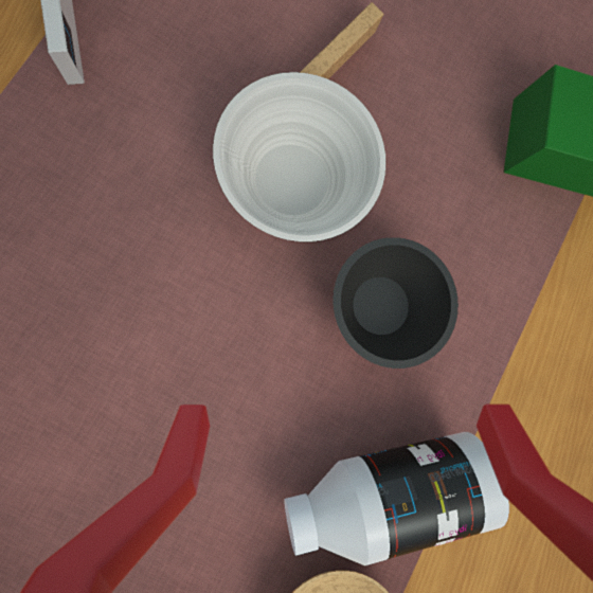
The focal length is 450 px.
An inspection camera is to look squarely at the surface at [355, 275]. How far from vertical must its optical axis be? about 59°
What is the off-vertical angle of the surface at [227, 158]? about 29°
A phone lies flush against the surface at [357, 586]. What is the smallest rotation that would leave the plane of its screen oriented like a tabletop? about 46°
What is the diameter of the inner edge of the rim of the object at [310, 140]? about 9.8 centimetres
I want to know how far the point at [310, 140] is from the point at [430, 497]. about 23.6 centimetres
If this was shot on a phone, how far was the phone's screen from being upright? about 79°
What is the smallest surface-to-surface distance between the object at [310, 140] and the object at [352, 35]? about 1.7 centimetres
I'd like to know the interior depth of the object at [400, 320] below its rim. about 2.9 centimetres
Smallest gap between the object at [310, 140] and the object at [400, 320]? about 1.5 centimetres
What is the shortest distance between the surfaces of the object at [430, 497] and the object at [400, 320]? about 4.9 centimetres
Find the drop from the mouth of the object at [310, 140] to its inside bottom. about 4.1 centimetres
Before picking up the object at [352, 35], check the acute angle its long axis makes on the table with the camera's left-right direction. about 48°
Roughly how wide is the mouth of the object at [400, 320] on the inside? about 7.2 centimetres
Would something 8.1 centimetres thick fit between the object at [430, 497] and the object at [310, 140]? yes
